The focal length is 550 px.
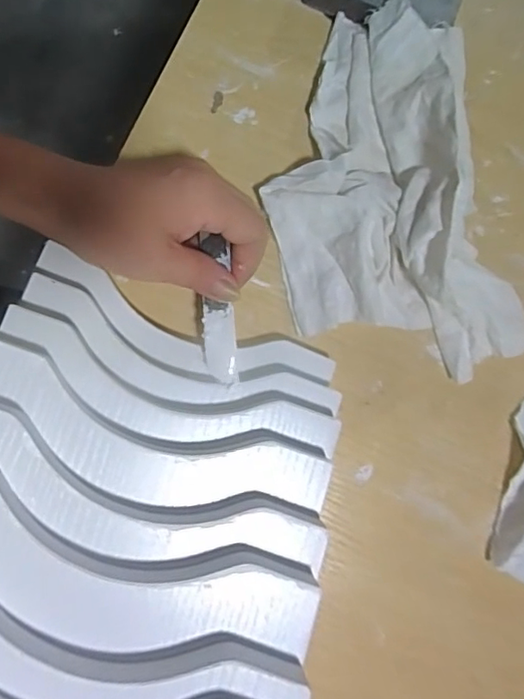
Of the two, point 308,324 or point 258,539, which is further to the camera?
point 308,324

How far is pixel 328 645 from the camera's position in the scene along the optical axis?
36.3cm

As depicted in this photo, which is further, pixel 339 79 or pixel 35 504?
pixel 339 79

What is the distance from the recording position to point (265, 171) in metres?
0.353

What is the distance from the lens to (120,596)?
10.07 inches

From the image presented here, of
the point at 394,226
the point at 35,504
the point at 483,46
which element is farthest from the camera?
the point at 483,46

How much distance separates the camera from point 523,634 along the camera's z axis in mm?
385

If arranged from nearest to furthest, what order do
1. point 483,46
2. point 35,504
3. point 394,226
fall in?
point 35,504 < point 394,226 < point 483,46

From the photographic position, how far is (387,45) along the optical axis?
337 millimetres

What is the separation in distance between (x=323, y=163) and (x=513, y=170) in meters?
0.141

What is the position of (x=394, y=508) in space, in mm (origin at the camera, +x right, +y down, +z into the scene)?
(75, 89, 370)

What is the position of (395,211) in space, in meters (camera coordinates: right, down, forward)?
(0.080, -0.087, 0.339)

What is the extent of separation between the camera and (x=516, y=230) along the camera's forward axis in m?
0.384

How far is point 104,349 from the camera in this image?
0.310m

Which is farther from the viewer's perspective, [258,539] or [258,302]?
[258,302]

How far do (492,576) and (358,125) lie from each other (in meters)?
0.286

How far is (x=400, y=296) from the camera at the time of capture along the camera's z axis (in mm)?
366

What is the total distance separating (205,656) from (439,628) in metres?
0.175

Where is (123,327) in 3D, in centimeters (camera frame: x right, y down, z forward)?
(-8.4, -1.5, 32.3)

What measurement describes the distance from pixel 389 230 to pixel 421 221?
0.95 inches

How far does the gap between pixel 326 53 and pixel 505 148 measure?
0.455ft

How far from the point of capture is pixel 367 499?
0.367m

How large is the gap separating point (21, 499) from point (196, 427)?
0.309 feet
